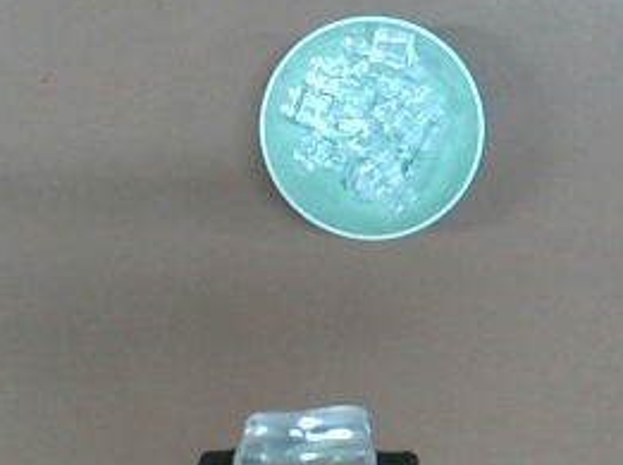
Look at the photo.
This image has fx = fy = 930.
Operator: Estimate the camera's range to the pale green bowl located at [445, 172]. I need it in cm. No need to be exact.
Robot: 57
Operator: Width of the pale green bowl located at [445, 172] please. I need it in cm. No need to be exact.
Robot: 14
